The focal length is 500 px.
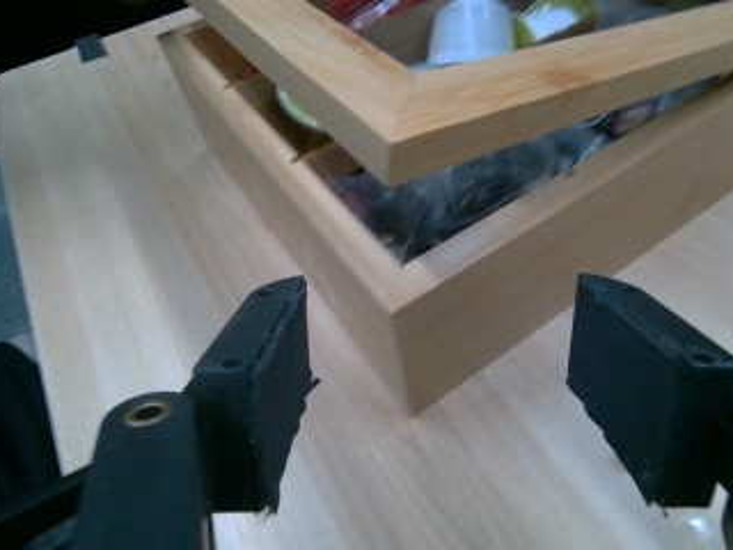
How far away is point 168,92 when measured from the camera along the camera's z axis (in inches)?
14.94

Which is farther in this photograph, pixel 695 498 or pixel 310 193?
pixel 310 193

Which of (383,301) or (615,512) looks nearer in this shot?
(383,301)

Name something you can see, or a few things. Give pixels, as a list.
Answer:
- lid (507, 92)

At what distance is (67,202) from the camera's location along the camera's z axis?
12.36 inches

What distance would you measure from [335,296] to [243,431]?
0.132 metres

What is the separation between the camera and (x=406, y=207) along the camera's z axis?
18.9 centimetres

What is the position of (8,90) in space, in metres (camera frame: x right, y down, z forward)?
(-0.288, -0.149, 0.418)

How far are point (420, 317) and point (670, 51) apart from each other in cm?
11.1

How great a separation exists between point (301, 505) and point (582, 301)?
5.35 inches

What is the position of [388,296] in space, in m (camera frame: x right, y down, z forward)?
(0.006, 0.006, 0.143)

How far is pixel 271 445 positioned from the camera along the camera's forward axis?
7.6 centimetres

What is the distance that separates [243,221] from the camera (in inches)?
11.05

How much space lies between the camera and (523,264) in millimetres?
165

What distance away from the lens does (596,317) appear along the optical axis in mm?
89

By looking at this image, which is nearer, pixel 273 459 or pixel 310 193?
pixel 273 459

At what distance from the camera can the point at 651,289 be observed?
21.6cm

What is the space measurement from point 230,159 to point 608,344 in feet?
0.753
